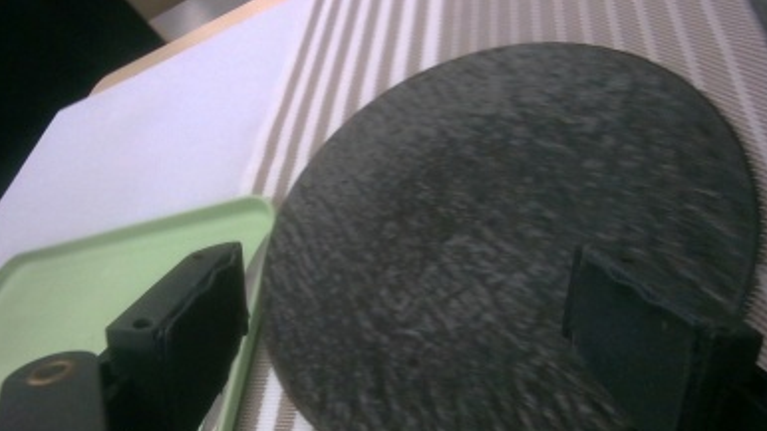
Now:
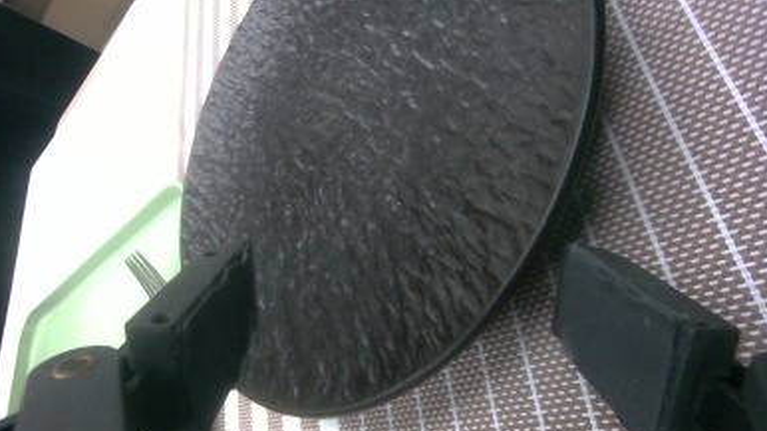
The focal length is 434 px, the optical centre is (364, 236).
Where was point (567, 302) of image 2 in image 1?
on the gripper
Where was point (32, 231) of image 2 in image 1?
[38, 173]
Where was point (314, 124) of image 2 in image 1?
[439, 206]
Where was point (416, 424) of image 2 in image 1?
out of view
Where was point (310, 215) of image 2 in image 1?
[418, 285]
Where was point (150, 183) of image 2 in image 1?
[214, 183]
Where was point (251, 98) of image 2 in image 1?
[375, 157]
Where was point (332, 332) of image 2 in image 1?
[429, 401]
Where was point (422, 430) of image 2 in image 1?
out of view
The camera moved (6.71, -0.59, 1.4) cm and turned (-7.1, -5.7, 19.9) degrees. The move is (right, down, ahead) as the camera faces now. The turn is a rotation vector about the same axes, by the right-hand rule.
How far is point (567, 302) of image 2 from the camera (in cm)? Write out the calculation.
Match in image 1: it moves with the camera, so can't triangulate
Estimated depth ≈ 8.7 cm
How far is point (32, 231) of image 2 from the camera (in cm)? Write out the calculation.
Match in image 1: (38, 173)
Lens distortion: small
With the camera's turn undone = (38, 173) rotated by (7.1, 5.7, -19.9) degrees = (87, 226)
Disparity in x = 87 - 32 = 55 px
Pixels from centre = 87 - 364 = -277 px
Depth = (focal length · move right - pixels from centre · move ahead) / disparity = (434 · 6.71 - (-277) · 1.4) / 55 = (2912.14 - (-387.8)) / 55 = 3299.94 / 55 = 60.0 cm
